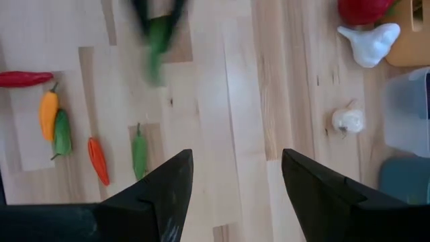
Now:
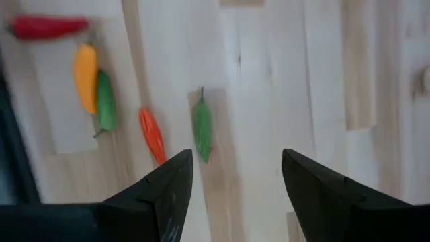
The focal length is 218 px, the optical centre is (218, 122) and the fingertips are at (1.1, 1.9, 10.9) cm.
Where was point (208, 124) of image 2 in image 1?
[144, 152]
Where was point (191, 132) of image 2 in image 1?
[131, 158]
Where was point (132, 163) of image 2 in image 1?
[82, 180]
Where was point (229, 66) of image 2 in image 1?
[163, 107]
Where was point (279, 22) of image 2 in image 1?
[205, 74]
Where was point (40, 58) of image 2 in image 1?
[16, 101]
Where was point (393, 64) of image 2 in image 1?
[306, 107]
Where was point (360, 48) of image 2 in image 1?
[276, 93]
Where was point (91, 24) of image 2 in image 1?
[55, 77]
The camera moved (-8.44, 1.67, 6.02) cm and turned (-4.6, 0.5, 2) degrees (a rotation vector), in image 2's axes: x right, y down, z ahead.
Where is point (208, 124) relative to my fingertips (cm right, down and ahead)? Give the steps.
Match in image 1: (144, 152)
Lens distortion: small
Without the rotation = (144, 152) rotated by (4.6, -0.5, -2) degrees = (143, 137)
Parallax in x = 143 − 208 = -65 px
Pixels from centre = 143 − 218 = -75 px
Depth = (focal length × move right − pixels from centre × move ahead) / parallax = (218 × (-8.44) − (-75) × 6.02) / (-65) = (-1839.92 − (-451.5)) / (-65) = -1388.42 / (-65) = 21.4 cm
Right of the camera = (x − centre x) × depth / focal length = (208 − 218) × 21.4 / 218 = -1.0 cm
Down from the camera = (y − centre y) × depth / focal length = (124 − 122) × 21.4 / 218 = 0.2 cm
Offset = (right, down, depth) − fingertips = (-1.0, 0.2, 21.4) − (1.1, 1.9, 10.9) = (-2.1, -1.7, 10.5) cm
If I closed now, would that point be between the fingertips? no
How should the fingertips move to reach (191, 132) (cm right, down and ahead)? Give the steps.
Match in image 1: (131, 158)
Lens distortion: small
Without the rotation = (131, 158) rotated by (4.6, -0.5, -2) degrees = (131, 143)
Parallax in x = 131 − 191 = -60 px
Pixels from centre = 131 − 218 = -87 px
Depth = (focal length × move right − pixels from centre × move ahead) / parallax = (218 × (-8.44) − (-87) × 6.02) / (-60) = (-1839.92 − (-523.74)) / (-60) = -1316.18 / (-60) = 21.9 cm
Right of the camera = (x − centre x) × depth / focal length = (191 − 218) × 21.9 / 218 = -2.7 cm
Down from the camera = (y − centre y) × depth / focal length = (132 − 122) × 21.9 / 218 = 1.0 cm
Offset = (right, down, depth) − fingertips = (-2.7, 1.0, 21.9) − (1.1, 1.9, 10.9) = (-3.8, -0.9, 11.0) cm
If I closed now, would that point be between the fingertips? no
